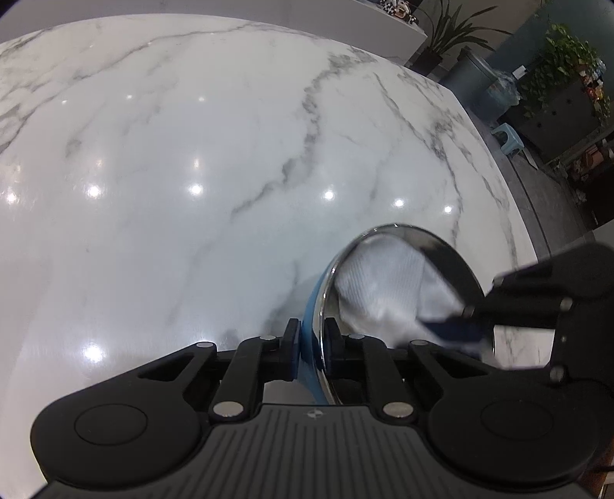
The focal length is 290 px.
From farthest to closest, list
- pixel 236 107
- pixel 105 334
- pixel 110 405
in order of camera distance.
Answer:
pixel 236 107 → pixel 105 334 → pixel 110 405

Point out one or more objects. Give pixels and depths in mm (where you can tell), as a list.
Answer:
- blue outer shell [447, 246]
- white grey-veined marble countertop [191, 153]: 211 mm

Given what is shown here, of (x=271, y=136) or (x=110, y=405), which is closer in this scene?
(x=110, y=405)

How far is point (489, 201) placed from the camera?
387 millimetres

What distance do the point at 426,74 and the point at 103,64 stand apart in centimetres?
183.5

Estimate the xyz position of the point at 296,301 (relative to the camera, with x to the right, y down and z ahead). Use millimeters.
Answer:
(-8, 36, 198)

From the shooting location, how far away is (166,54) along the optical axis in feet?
0.805

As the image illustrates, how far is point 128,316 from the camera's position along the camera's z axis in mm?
149

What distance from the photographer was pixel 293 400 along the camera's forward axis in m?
0.169

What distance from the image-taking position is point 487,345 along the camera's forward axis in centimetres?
14.5

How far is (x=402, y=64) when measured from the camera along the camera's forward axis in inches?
54.82

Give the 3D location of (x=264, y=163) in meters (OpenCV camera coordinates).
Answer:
(-0.036, -0.072, 0.235)

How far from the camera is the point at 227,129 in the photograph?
234mm

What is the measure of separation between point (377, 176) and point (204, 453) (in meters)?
0.285

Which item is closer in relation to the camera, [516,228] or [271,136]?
[271,136]

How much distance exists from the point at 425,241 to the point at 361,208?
9.0 cm

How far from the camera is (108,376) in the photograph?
13.0cm

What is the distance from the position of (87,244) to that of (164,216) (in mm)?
60
